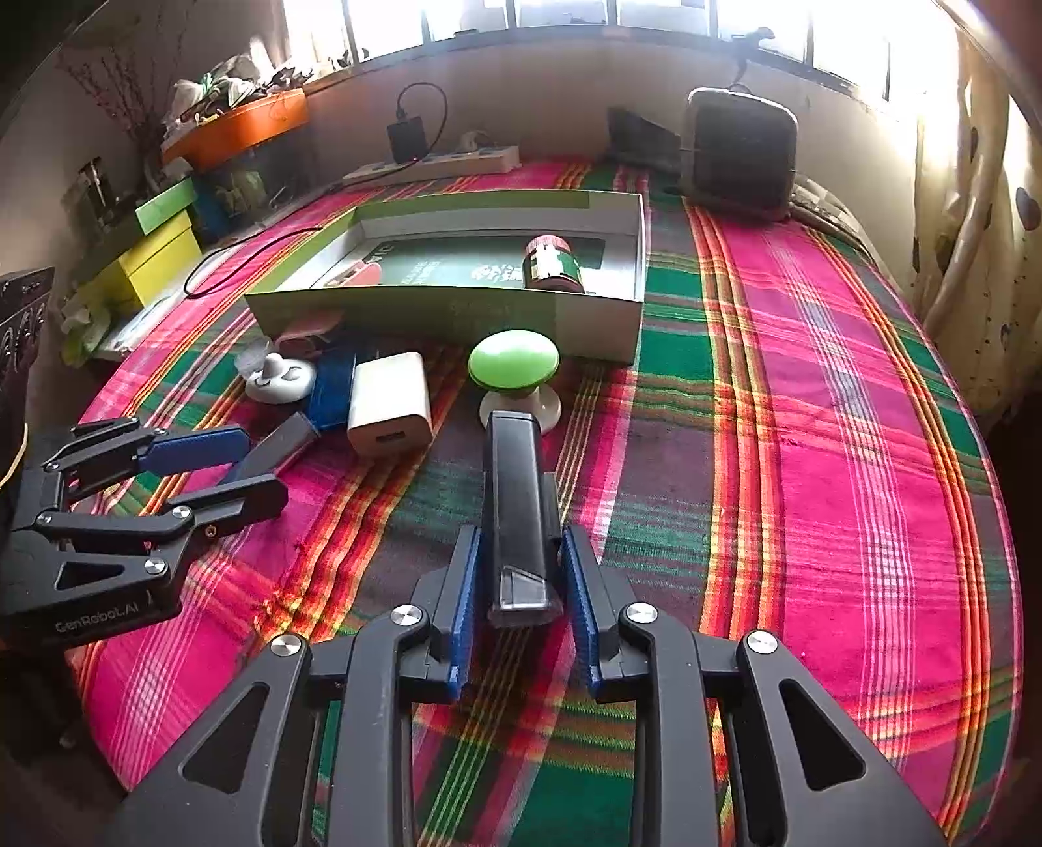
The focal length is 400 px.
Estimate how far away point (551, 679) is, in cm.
10.2
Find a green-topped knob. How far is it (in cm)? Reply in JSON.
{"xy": [515, 359], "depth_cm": 14.4}
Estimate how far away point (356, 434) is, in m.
0.146
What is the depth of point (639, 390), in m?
0.170
